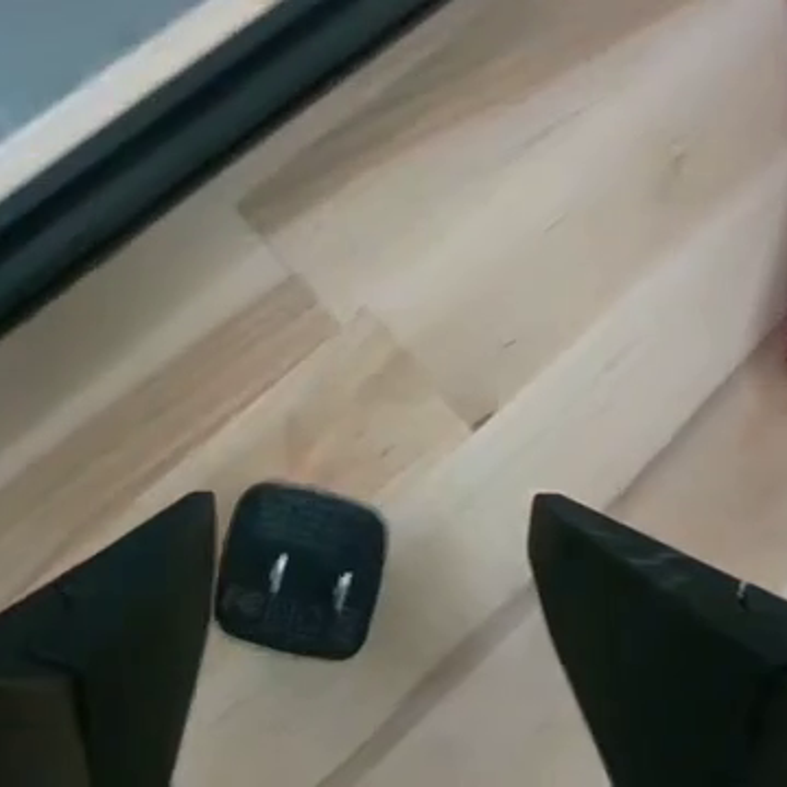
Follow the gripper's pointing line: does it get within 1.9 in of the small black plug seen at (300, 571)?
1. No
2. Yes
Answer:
2. Yes
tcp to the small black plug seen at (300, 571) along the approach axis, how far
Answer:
2.1 cm
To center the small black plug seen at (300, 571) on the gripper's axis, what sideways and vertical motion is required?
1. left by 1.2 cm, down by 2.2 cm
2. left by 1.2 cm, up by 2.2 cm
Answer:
1. left by 1.2 cm, down by 2.2 cm
